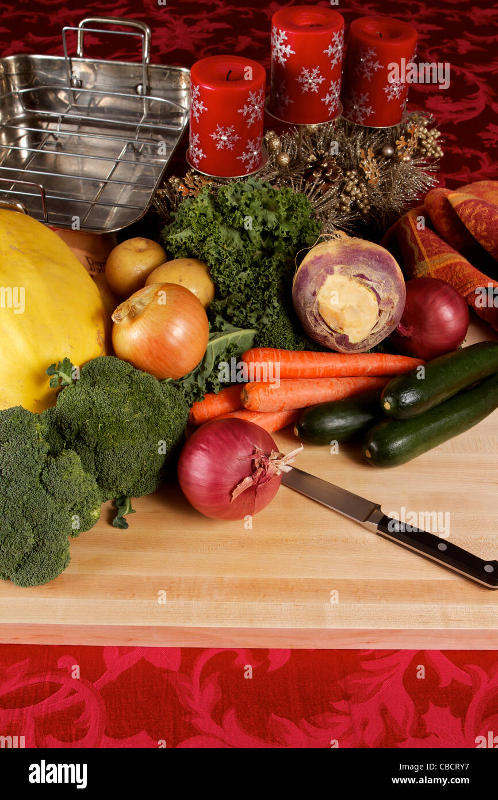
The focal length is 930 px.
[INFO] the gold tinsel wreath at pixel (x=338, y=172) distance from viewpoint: 1037mm
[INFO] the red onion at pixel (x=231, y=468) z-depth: 751mm
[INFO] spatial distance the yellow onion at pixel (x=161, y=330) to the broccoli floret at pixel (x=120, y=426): 92mm
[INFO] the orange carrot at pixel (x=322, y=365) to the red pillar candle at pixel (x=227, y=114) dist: 257mm
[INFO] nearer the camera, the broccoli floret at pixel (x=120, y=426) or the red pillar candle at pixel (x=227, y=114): the broccoli floret
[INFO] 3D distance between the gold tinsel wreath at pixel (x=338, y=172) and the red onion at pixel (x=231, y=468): 435mm
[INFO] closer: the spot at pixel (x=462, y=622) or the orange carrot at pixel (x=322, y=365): the spot at pixel (x=462, y=622)
